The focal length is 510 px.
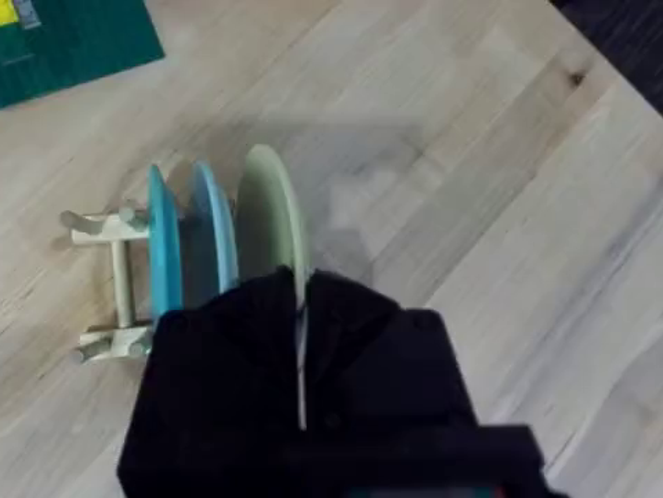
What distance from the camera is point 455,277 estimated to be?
34.9 cm

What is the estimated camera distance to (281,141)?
330 mm

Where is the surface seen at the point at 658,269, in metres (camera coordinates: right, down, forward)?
(0.236, 0.014, 0.384)

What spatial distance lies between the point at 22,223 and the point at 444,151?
275 millimetres

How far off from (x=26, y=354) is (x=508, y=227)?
0.32 metres

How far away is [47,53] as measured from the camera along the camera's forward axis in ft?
0.98

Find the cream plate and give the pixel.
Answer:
(272, 208)

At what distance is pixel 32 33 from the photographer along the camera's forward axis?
0.977 ft

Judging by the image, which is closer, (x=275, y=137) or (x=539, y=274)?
(x=275, y=137)

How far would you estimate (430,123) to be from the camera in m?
0.35

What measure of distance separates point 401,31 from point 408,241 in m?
0.15

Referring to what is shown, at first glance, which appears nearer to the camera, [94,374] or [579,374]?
[94,374]

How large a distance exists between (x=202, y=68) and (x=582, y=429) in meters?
0.35

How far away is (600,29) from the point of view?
1.47 meters

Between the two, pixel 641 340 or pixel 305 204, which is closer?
pixel 305 204

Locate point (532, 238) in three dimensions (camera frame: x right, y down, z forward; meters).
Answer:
(0.140, -0.007, 0.364)

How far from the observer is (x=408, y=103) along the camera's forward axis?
351 millimetres

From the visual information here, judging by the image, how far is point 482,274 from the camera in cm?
35.4
